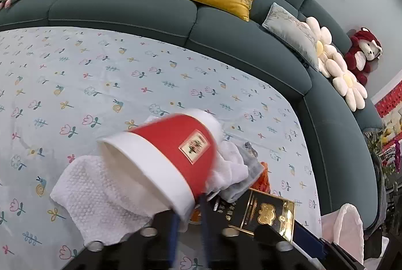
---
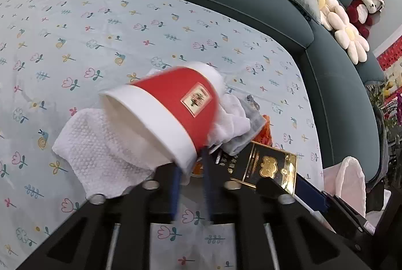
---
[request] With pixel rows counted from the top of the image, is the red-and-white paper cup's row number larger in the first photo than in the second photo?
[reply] Yes.
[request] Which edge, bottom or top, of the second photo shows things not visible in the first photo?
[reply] Bottom.
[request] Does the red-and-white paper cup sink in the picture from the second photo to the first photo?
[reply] Yes.
